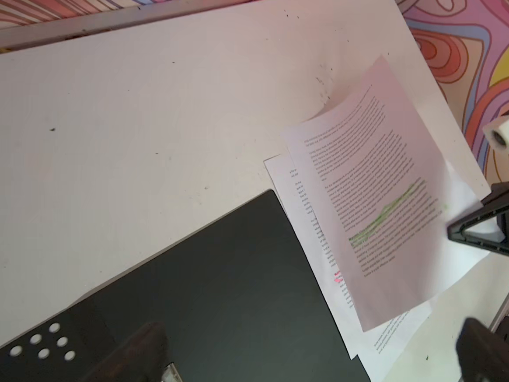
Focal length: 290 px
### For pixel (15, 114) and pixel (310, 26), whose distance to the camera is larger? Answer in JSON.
{"result": "pixel (310, 26)"}

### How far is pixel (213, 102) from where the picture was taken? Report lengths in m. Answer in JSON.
{"result_m": 0.426}

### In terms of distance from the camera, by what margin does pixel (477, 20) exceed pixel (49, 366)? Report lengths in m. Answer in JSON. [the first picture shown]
{"result_m": 0.193}

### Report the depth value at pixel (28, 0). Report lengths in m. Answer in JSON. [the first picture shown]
{"result_m": 0.366}

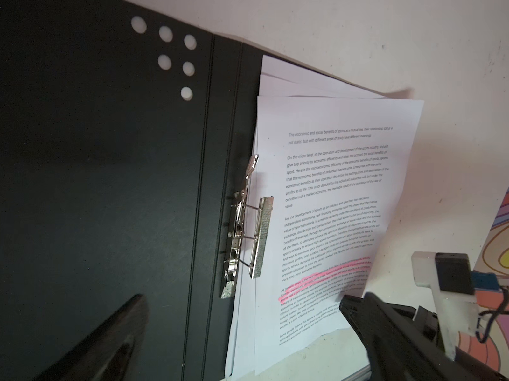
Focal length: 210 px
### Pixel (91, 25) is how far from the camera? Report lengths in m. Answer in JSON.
{"result_m": 0.112}

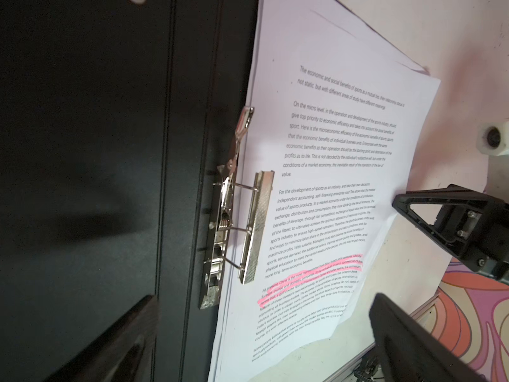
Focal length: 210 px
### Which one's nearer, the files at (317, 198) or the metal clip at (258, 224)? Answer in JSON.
{"result": "metal clip"}

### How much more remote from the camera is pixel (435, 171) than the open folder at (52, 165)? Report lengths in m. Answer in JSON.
{"result_m": 0.219}

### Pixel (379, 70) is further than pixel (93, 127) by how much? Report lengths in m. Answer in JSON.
{"result_m": 0.081}

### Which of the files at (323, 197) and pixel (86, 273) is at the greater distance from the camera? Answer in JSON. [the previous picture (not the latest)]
{"result": "files at (323, 197)"}

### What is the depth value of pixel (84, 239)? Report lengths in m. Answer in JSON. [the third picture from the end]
{"result_m": 0.356}

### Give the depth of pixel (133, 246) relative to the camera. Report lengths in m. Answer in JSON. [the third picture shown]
{"result_m": 0.119}

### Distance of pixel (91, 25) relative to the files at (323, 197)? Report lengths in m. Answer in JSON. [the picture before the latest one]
{"result_m": 0.223}

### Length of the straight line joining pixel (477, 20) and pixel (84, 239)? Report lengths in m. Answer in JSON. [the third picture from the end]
{"result_m": 0.764}

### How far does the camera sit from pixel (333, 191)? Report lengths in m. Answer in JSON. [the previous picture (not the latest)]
{"result_m": 0.239}

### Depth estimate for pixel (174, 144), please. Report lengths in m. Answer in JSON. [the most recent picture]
{"result_m": 0.112}

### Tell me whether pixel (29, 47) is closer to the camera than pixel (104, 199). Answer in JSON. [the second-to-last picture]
{"result": true}

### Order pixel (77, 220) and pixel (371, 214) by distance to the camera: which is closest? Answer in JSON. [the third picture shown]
{"result": "pixel (77, 220)"}

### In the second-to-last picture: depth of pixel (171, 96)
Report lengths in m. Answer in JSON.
{"result_m": 0.140}

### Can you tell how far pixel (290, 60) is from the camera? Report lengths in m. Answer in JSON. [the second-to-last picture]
{"result_m": 0.173}

